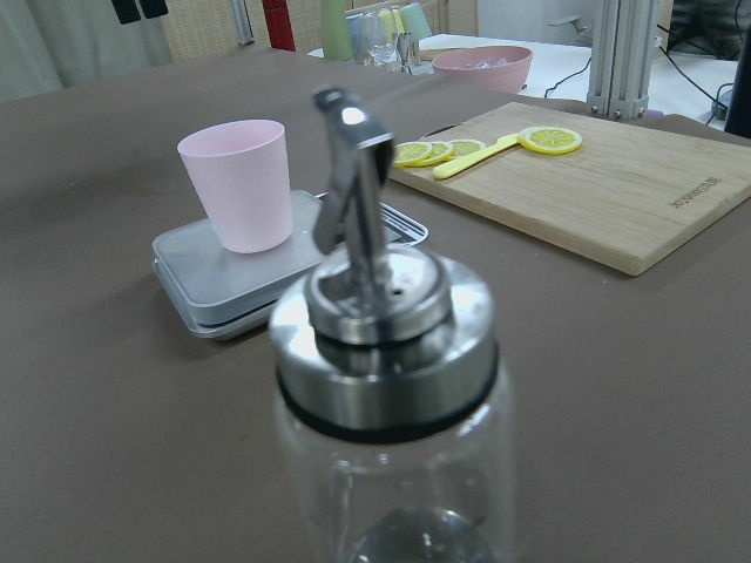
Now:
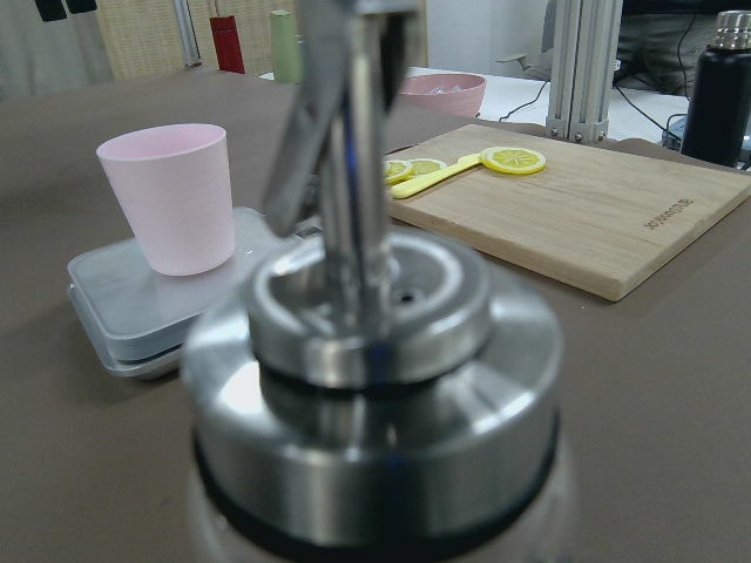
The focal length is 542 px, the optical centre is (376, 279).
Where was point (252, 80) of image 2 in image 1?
[303, 58]
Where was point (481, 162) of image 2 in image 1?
[519, 142]
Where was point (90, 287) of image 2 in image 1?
[173, 263]
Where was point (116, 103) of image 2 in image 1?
[177, 86]
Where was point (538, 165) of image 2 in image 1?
[573, 145]
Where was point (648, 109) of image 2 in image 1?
[699, 78]
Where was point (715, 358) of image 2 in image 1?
[720, 328]
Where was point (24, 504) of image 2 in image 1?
[133, 436]
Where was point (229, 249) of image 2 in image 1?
[288, 230]
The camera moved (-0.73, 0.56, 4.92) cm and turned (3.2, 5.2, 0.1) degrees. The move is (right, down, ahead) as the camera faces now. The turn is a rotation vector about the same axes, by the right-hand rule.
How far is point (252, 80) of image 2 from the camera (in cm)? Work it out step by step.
Same point in image 1: (303, 58)
Lens distortion: small
With the camera's turn undone = (303, 58) rotated by (-3.2, -5.2, -0.1) degrees = (254, 89)
Shift in y = 89 − 80 = 9 px, too small to triangulate
Depth by eye ≈ 123.3 cm
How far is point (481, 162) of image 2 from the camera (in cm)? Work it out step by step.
Same point in image 1: (519, 142)
Lens distortion: small
With the camera's turn undone = (519, 142) rotated by (-3.2, -5.2, -0.1) degrees = (466, 176)
Shift in x = 466 − 481 = -15 px
Pixels from centre = 466 − 376 = 90 px
Depth = (focal length × move right − pixels from centre × move ahead) ÷ shift = (542 × (-0.73) − 90 × 4.92) ÷ (-15) = (-395.66 − 442.8) ÷ (-15) = -838.46 ÷ (-15) = 55.9 cm
